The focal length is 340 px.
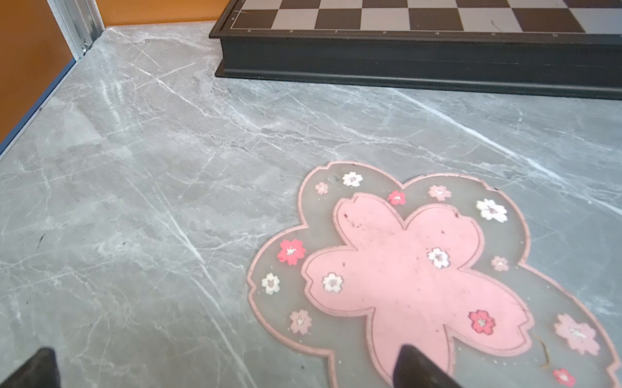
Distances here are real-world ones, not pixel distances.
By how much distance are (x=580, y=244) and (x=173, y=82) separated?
300 mm

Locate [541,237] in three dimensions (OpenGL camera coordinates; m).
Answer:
(0.116, -0.020, -0.217)

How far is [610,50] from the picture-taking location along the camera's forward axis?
0.887 ft

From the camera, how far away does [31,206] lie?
0.20m

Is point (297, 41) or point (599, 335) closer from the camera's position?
point (599, 335)

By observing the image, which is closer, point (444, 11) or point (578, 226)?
point (578, 226)

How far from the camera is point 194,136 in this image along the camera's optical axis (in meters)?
0.26

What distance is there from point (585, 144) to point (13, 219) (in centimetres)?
37.9

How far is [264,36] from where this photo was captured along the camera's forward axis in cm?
27.6

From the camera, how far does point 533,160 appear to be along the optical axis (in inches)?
9.94

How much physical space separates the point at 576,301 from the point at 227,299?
0.16 meters

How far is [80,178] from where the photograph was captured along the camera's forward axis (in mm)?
224

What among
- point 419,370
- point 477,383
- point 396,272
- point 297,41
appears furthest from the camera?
point 297,41

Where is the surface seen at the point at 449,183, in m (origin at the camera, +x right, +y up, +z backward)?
(0.080, 0.007, -0.236)

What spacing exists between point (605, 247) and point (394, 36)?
169 millimetres

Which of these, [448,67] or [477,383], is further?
[448,67]

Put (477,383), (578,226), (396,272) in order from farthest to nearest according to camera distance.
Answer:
(578,226) > (396,272) > (477,383)

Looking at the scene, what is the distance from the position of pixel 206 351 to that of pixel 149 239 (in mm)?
74

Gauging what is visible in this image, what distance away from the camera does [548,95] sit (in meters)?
0.29

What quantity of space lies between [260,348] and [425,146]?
166mm

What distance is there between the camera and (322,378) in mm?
163

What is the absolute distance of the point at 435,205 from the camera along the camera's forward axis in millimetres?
225

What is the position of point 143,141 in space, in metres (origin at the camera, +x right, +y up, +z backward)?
(-0.132, 0.039, -0.250)
